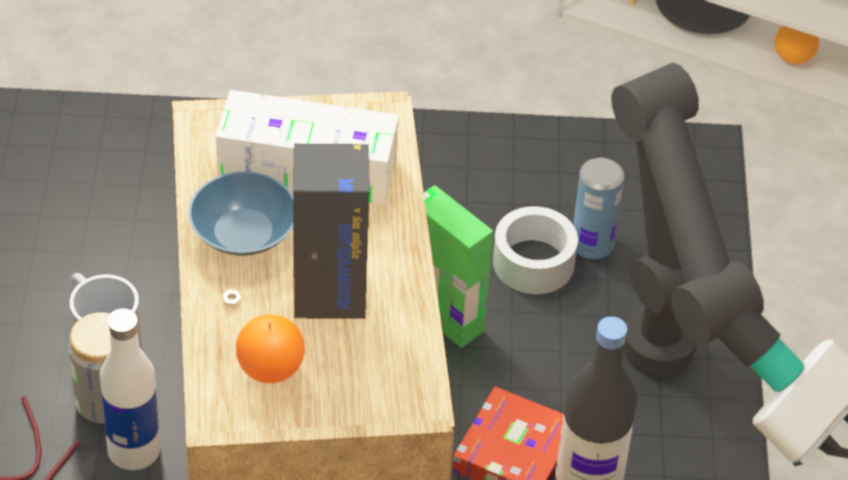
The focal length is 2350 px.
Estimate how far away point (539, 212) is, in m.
2.900
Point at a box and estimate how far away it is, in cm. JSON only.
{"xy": [458, 265], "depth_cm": 271.7}
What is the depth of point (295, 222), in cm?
232.8
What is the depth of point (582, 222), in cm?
287.1
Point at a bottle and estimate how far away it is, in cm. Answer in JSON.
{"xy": [598, 412], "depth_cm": 250.8}
